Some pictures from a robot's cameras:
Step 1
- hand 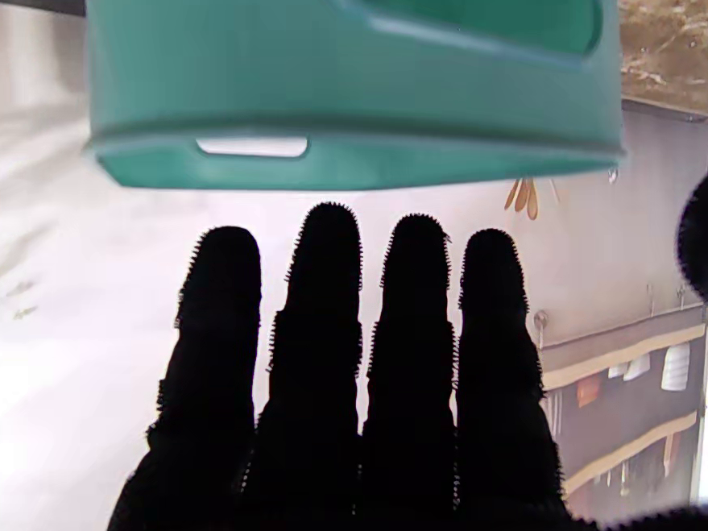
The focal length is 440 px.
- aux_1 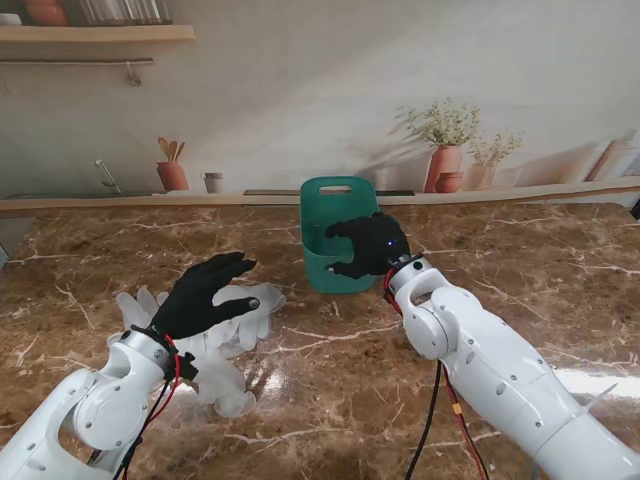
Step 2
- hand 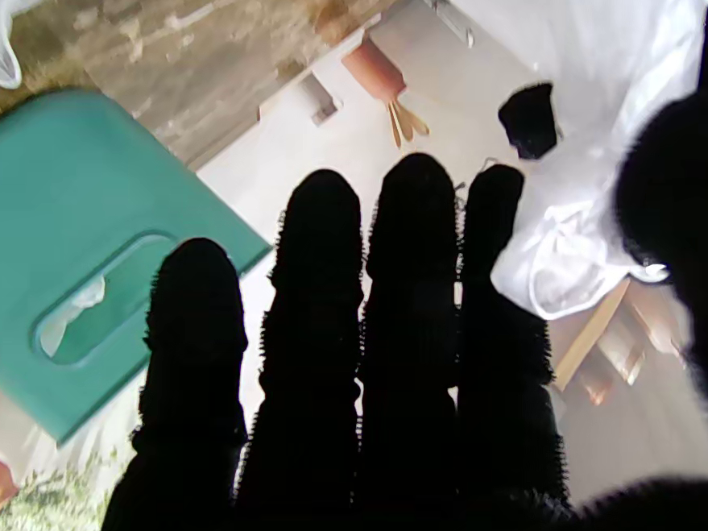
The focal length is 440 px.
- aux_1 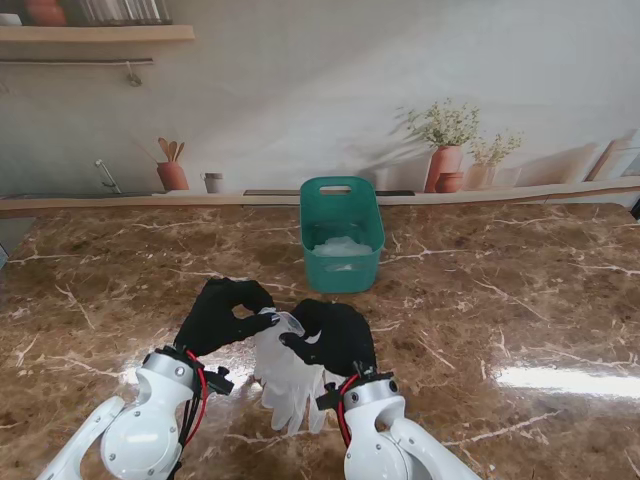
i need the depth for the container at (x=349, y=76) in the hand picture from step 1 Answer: It's 0.085 metres away.
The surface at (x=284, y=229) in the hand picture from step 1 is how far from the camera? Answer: 0.497 metres or so.
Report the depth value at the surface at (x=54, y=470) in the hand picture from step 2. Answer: The surface at (x=54, y=470) in the hand picture from step 2 sits about 0.555 metres away.
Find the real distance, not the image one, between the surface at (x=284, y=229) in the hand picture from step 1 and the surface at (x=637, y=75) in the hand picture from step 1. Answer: Somewhere around 0.461 metres.
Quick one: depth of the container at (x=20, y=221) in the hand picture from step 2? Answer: 0.236 metres or so.
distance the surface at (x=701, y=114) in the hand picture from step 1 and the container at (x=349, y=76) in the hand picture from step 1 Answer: 1.029 metres
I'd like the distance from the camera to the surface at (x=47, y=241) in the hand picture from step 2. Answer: Roughly 0.237 metres from the viewpoint.
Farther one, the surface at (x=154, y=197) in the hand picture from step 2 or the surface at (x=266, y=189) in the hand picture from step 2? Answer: Probably the surface at (x=266, y=189) in the hand picture from step 2.
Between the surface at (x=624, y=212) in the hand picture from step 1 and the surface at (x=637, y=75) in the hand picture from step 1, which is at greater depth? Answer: The surface at (x=624, y=212) in the hand picture from step 1, I'd say.
